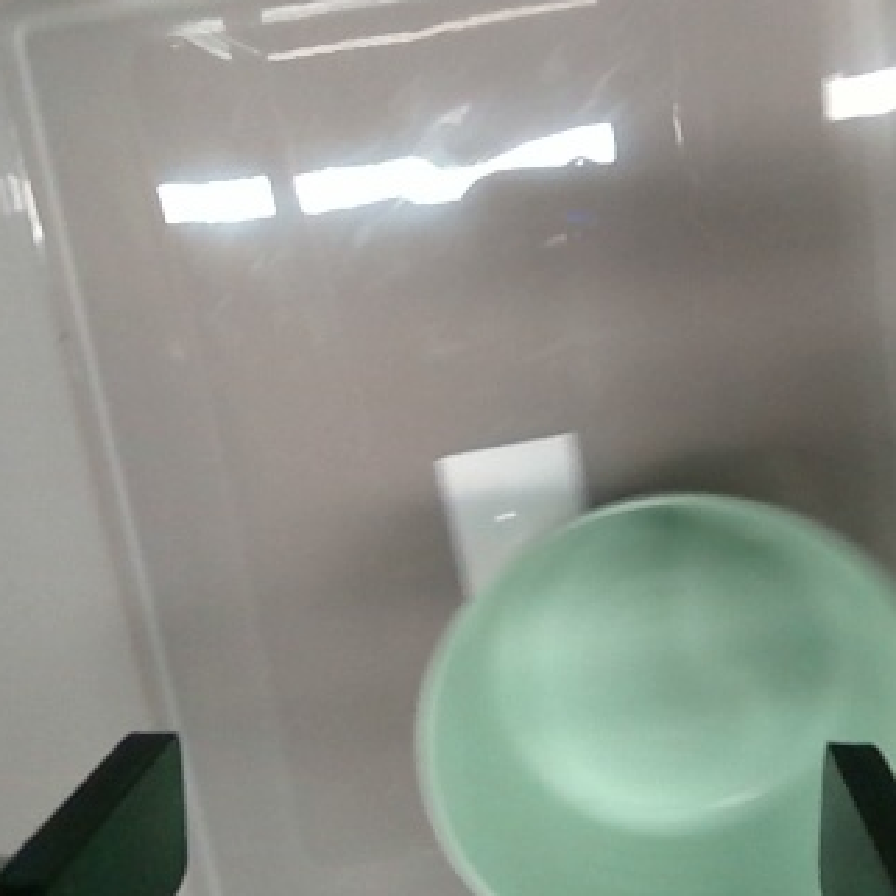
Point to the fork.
I can't tell, because I don't see any fork.
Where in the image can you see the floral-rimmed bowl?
This photo doesn't show any floral-rimmed bowl.
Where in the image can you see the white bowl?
I can't answer that: there isn't a white bowl in the photo.
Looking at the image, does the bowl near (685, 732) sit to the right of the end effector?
Yes
